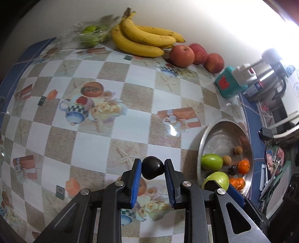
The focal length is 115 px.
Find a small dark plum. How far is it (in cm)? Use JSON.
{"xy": [152, 167], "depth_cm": 11.5}
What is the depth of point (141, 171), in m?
0.119
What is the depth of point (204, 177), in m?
0.213
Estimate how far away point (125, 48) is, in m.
0.243
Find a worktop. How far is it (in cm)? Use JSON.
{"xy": [130, 97], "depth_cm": 22.4}
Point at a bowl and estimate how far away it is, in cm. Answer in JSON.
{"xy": [205, 134], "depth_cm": 20.6}
